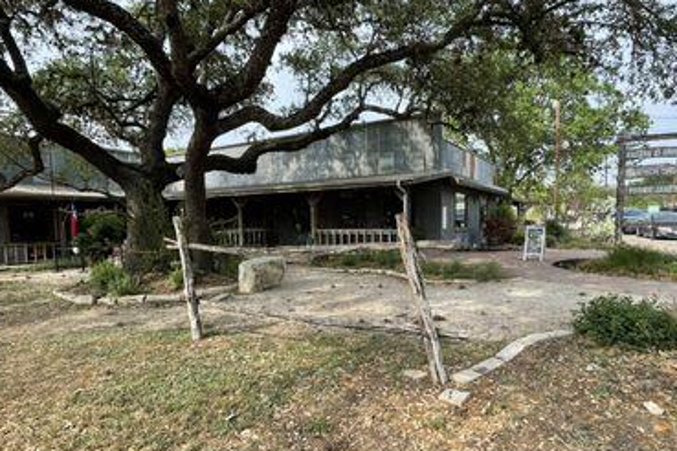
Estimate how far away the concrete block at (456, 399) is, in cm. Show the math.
Edge pixels: (439, 393), (467, 401)
Physical size ≈ 23.1 cm
Size in pixels = √((467 − 439)² + (401 − 393)²) = 29 px
Focal length ≈ 440 px
Depth = focal length × physical size ÷ size in pixels = 440 × 23.1 ÷ 29 = 350.5 cm
